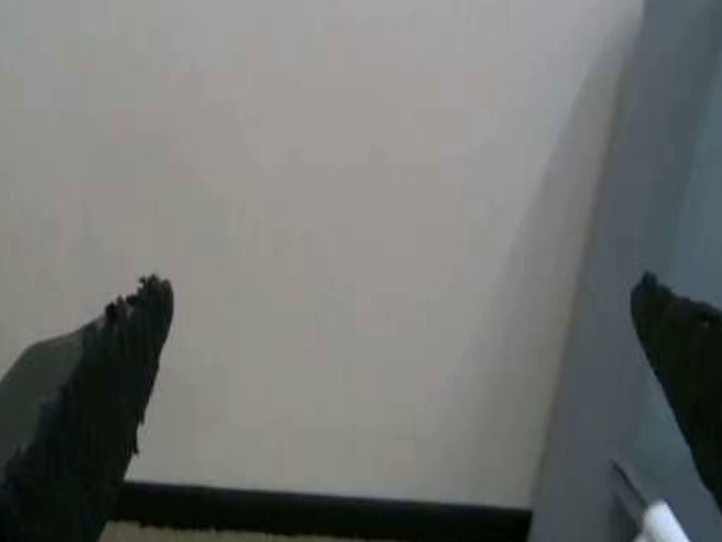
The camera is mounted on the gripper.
How far is pixel x=431, y=519 away from pixel x=169, y=133?
(a) 50.2 cm
(b) 23.1 cm
=> a
For this image, is pixel x=452, y=150 less than 43 cm away from the camera?
(a) Yes
(b) No
=> b
Need depth of pixel x=431, y=519 from the camera.
(a) 40.5 cm
(b) 76.8 cm
(c) 21.4 cm
=> b
Quick one: pixel x=466, y=510 nearer the lens than pixel x=677, y=334?
(a) No
(b) Yes
=> a
How far does pixel x=169, y=133 lie from the point of view of this shot?
(a) 59.5 cm
(b) 106.0 cm
=> a
